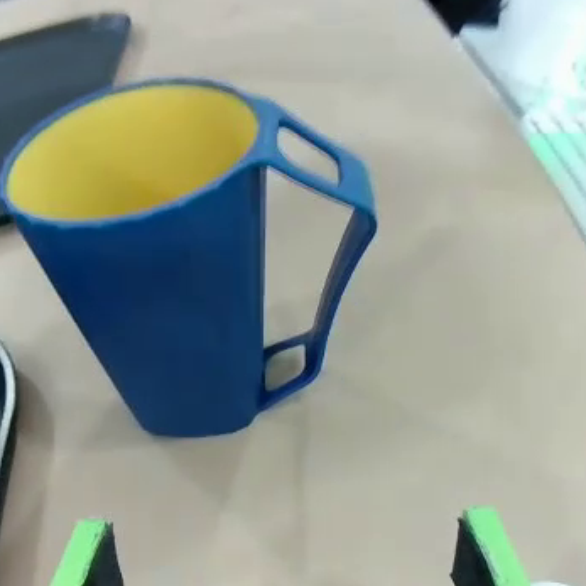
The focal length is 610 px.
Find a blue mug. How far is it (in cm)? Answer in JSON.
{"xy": [159, 282], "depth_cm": 16.1}
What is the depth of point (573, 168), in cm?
57.1
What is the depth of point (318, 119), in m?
0.379
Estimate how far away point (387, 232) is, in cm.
30.5
